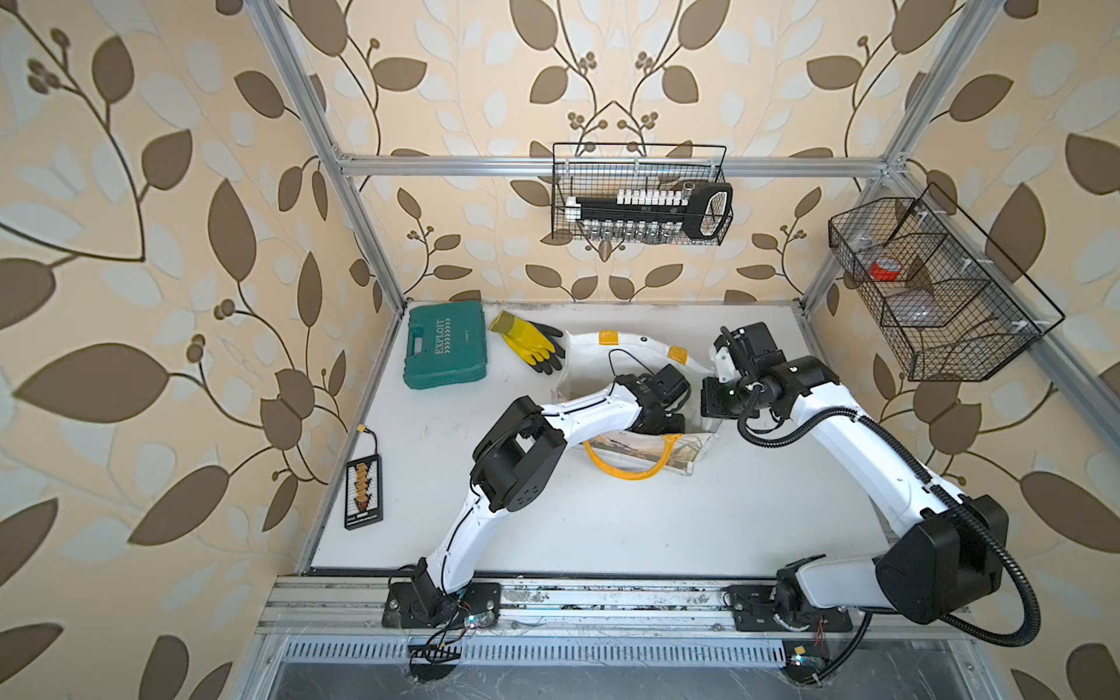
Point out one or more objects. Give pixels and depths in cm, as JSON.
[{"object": "aluminium base rail", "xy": [300, 607], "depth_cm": 76.6}, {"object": "aluminium frame back bar", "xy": [549, 167], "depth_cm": 90.7}, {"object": "socket set in basket", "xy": [702, 209], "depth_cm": 85.0}, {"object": "red item in basket", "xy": [882, 270], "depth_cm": 82.0}, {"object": "yellow and grey work glove", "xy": [536, 343], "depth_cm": 110.9}, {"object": "green plastic tool case", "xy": [445, 343], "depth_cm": 107.5}]
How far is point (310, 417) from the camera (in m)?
0.88
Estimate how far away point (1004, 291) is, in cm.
66.3
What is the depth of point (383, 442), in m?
0.97
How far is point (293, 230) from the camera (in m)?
0.82
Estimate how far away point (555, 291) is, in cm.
123.1
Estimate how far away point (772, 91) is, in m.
0.83
